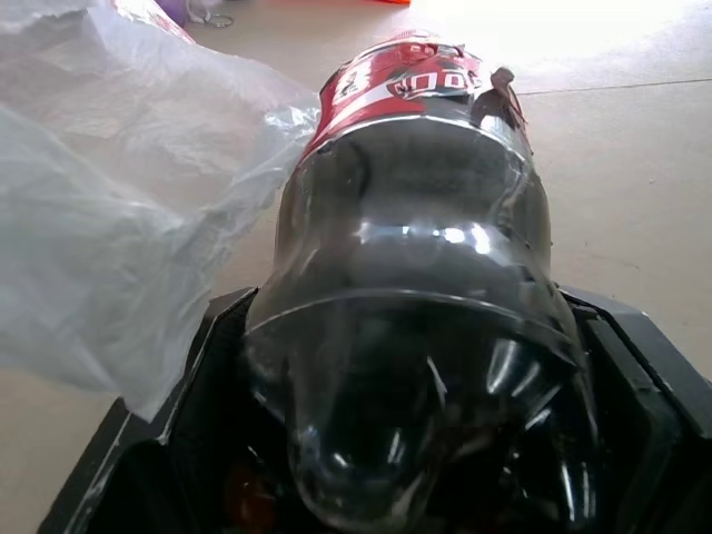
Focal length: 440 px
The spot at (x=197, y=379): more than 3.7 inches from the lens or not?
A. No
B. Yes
A. No
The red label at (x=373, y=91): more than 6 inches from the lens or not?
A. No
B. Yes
A. No
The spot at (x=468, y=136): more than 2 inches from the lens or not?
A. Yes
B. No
A. Yes
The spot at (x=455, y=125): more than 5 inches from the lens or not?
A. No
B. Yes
A. No
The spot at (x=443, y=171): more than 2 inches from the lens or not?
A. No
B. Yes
B. Yes
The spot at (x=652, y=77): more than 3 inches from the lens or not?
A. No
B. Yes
B. Yes
